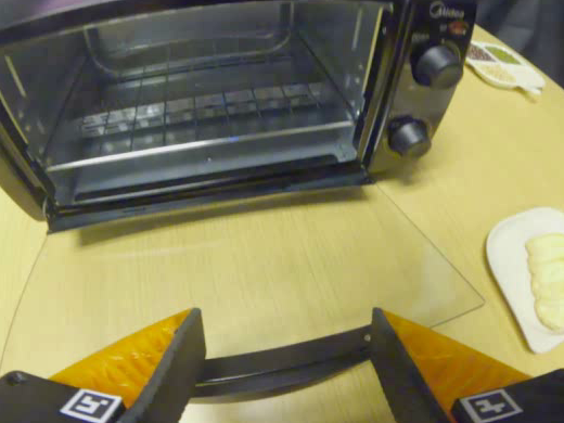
- farther target (the surface at (554, 137), the white plate located at (505, 247)): the surface at (554, 137)
- depth at the food located at (555, 280): 0.221 m
- point-to-point distance the surface at (25, 75)–the surface at (459, 309): 0.369 m
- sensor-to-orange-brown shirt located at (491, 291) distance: not found
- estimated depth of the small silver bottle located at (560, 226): no small silver bottle in this image
- small flat dish (x, y): (505, 66)
- 3D dist the surface at (68, 141) to the surface at (8, 290): 0.153 m
